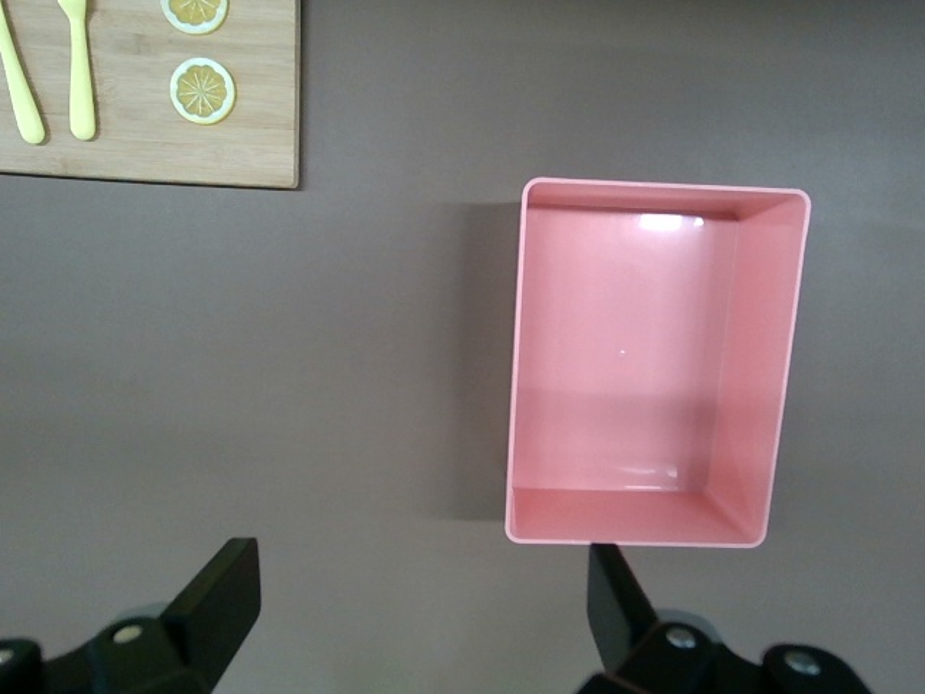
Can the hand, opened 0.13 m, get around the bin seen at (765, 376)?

No.

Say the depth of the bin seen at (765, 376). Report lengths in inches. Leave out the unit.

20.1

